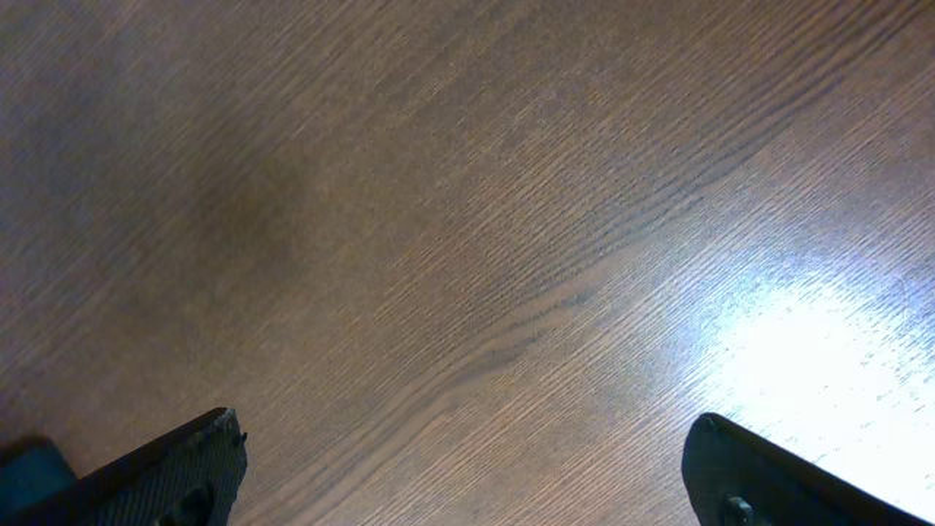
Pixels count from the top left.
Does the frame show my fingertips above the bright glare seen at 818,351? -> no
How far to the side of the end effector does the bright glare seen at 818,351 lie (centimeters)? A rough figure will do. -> right by 19 cm
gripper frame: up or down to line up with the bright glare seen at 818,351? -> down
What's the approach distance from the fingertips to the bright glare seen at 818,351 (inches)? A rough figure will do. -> about 6 in
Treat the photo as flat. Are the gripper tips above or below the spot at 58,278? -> below
